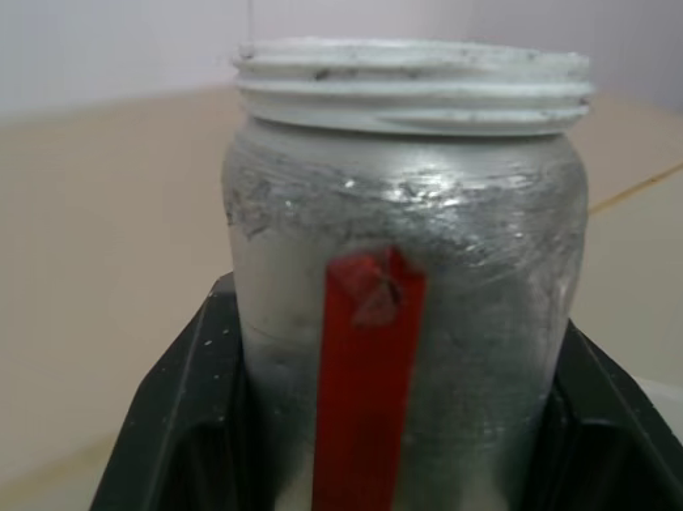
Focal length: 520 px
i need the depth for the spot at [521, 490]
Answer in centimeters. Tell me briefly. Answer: About 6.8cm from the camera.
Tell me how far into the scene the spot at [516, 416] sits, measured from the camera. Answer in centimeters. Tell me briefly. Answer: Its depth is about 6.1cm.
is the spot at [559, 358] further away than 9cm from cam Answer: No
